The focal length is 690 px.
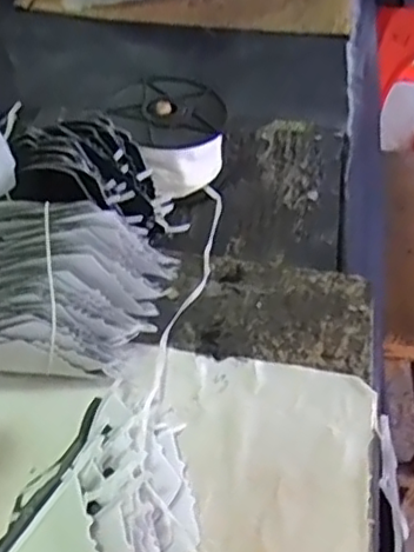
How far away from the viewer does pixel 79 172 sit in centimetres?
46.2

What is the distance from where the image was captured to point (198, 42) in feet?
2.565

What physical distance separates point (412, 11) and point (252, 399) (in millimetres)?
1177

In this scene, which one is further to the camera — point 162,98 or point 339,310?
point 162,98

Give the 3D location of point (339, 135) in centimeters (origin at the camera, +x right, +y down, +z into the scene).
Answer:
(11.5, -12.2, 64.3)

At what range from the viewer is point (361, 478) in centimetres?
39.9

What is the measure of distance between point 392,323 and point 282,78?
28.5 centimetres

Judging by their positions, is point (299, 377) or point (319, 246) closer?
point (299, 377)

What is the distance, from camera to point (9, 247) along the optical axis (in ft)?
1.378

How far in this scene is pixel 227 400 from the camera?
16.92 inches

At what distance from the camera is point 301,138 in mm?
626

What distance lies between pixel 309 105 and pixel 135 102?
219 mm

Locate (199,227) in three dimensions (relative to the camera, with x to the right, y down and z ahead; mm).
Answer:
(-6, -36, 537)

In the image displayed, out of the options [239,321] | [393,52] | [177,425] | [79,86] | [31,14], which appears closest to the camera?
[177,425]

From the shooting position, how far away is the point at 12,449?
0.395 meters

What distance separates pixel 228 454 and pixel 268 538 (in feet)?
0.182

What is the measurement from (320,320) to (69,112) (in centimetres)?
31.4

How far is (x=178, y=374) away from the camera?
439 mm

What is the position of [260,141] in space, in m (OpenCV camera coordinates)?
(0.045, -0.114, 0.623)

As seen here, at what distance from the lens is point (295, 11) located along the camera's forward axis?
80.5 cm

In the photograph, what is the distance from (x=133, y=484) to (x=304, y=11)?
617 mm

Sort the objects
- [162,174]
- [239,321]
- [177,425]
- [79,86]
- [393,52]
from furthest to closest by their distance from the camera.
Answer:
[393,52] > [79,86] > [162,174] > [239,321] > [177,425]

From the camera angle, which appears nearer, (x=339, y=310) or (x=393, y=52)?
(x=339, y=310)
